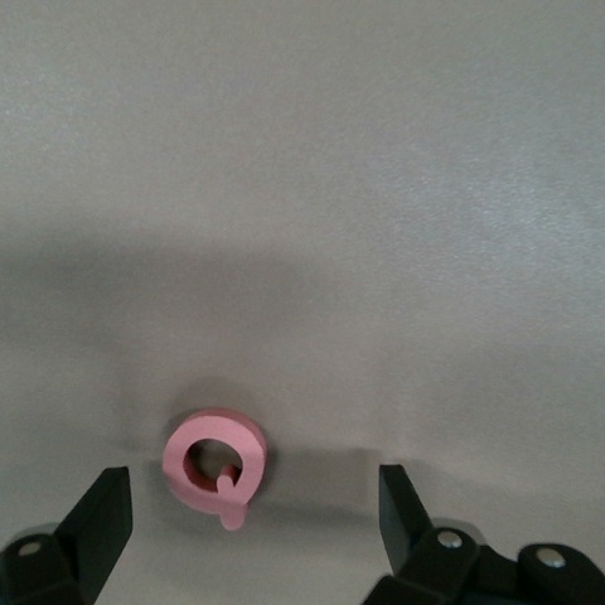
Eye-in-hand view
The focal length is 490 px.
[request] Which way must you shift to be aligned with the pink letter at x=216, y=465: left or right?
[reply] left
